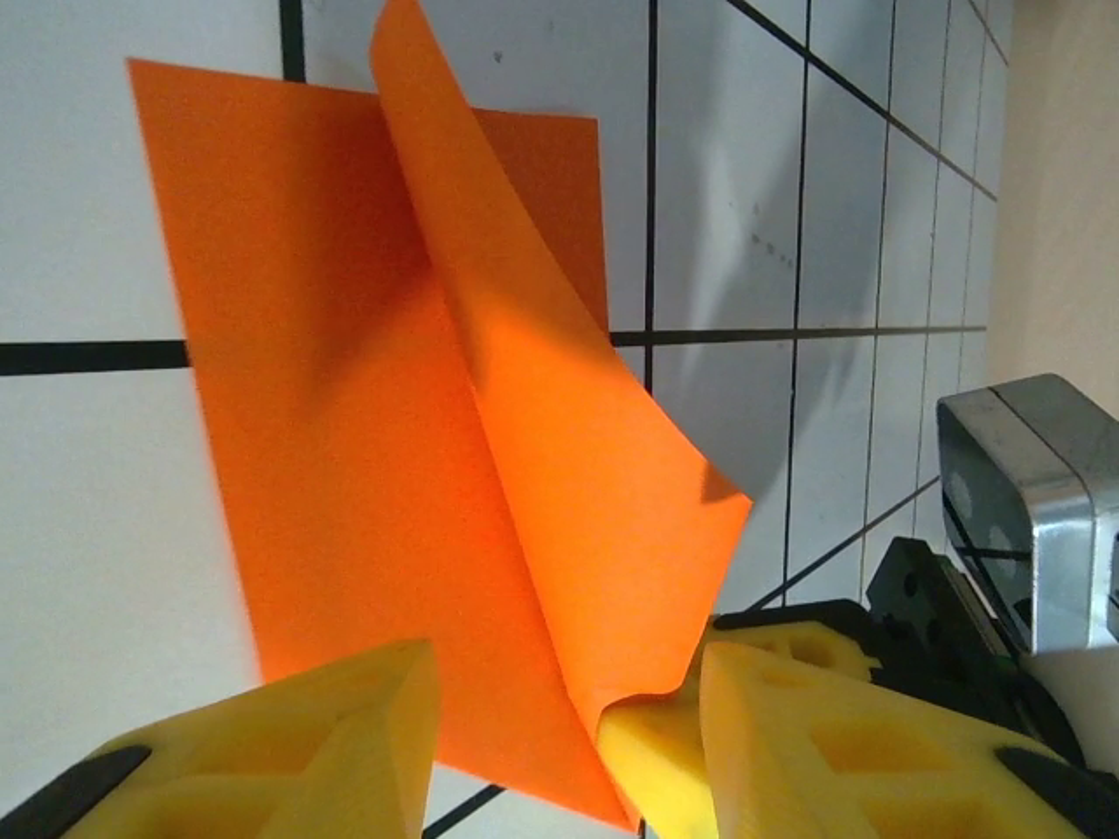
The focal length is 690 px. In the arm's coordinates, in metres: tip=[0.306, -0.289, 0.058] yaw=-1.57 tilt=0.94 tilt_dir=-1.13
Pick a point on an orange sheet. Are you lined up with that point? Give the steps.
Orange sheet: pixel (334, 455)
Spot straight below the gripper: (358, 596)
Gap right in the picture ≈ -0.003 m
Gap up in the picture ≈ 0.026 m
Picture right, in the arm's axes = (cos(yaw), sin(yaw)) = (cos(-1.57), sin(-1.57)) = (0.001, -1.000)
Picture up, in the arm's axes = (-sin(yaw), cos(yaw)) = (1.000, 0.001)
Move = gap right × picture right + gap up × picture up = -0.003 × (0.001, -1.000) + 0.026 × (1.000, 0.001) = (0.026, 0.003) m
Target = tip + move = (0.306, -0.289) + (0.026, 0.003) = (0.332, -0.286) m
Length of the move = √(0.026² + 0.003²) = 0.026 m
Lined up (within 0.02 m)? 0.026 ≥ 0.02, so no
